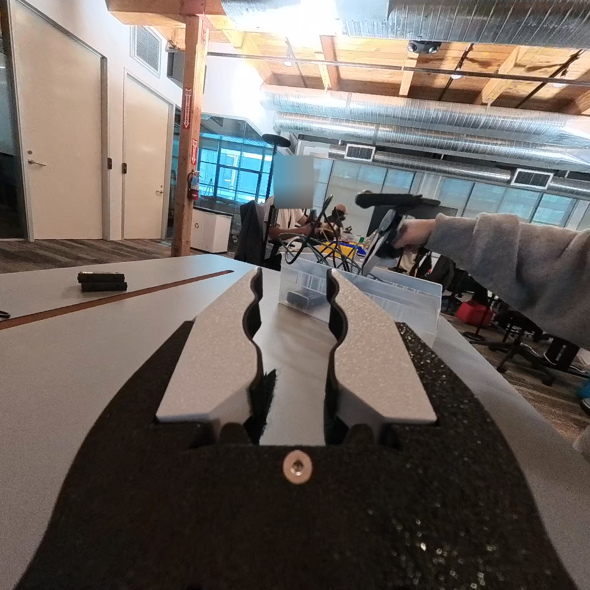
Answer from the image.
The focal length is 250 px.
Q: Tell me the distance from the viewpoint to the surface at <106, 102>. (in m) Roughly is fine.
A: Roughly 3.36 m
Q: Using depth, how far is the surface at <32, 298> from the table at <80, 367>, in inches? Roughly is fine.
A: Roughly 7 in
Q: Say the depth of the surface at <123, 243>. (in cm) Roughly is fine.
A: Roughly 387 cm
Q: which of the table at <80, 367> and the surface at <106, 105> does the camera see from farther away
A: The surface at <106, 105>
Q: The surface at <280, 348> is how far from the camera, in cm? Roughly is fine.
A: Roughly 33 cm
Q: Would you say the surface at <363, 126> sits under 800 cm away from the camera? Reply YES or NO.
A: YES
